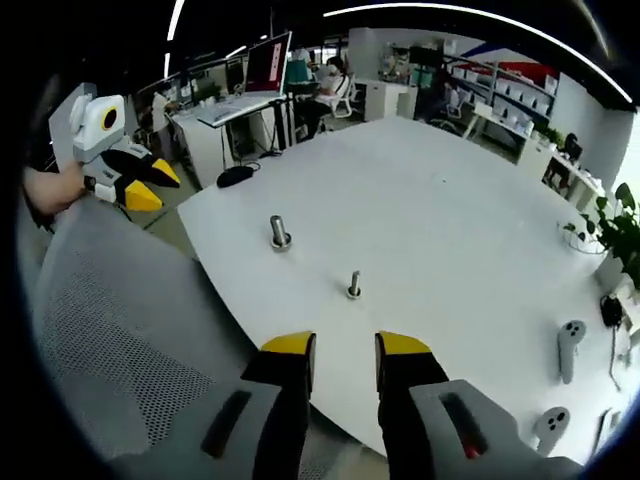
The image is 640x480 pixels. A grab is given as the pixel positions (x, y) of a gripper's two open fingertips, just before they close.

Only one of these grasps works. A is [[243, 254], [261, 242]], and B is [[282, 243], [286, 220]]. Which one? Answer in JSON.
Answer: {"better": "B", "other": "misses"}

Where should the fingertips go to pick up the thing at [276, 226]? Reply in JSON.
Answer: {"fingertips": [[265, 233], [292, 229]]}

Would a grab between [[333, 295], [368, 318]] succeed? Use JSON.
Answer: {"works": false, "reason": "misses"}

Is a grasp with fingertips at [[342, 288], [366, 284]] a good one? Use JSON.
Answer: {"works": true}

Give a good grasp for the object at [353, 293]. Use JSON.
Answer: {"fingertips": [[339, 281], [370, 290]]}

